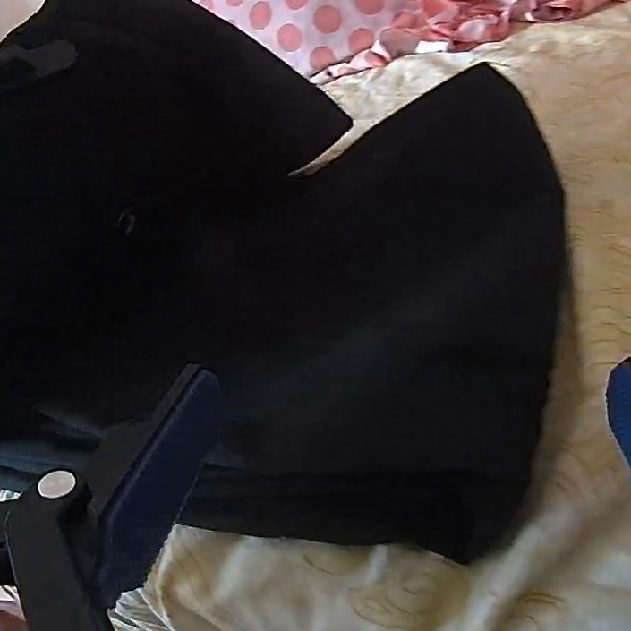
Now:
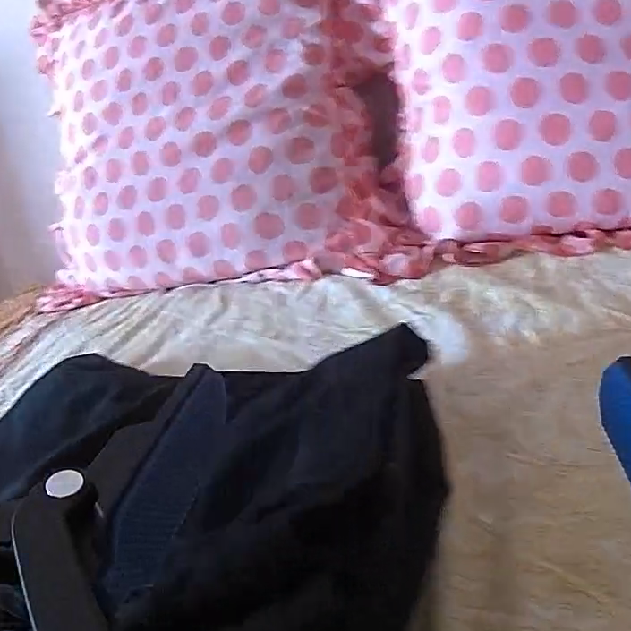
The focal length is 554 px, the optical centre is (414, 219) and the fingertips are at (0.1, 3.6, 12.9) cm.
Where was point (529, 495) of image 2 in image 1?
out of view
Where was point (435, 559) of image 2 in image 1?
[573, 297]
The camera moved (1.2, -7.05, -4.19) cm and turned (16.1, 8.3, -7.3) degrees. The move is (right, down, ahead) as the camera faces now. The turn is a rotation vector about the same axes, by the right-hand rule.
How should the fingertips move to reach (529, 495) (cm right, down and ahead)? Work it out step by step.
Same point in image 1: out of view, so can't triangulate
Depth by eye ≈ 24.1 cm
Right of the camera ≈ 5.6 cm
Down from the camera ≈ 13.4 cm
Offset = (right, down, depth) − fingertips = (5.6, 13.4, 24.1) − (0.1, 3.6, 12.9) = (5.5, 9.8, 11.2) cm
Would the fingertips close on that exact spot? no
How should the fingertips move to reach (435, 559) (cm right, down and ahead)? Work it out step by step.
Same point in image 1: (573, 297)
Lens distortion: too large to triangulate
Depth by eye ≈ 21.3 cm
Right of the camera ≈ 0.9 cm
Down from the camera ≈ 15.2 cm
Offset = (right, down, depth) − fingertips = (0.9, 15.2, 21.3) − (0.1, 3.6, 12.9) = (0.8, 11.6, 8.4) cm
Would the fingertips close on that exact spot? no
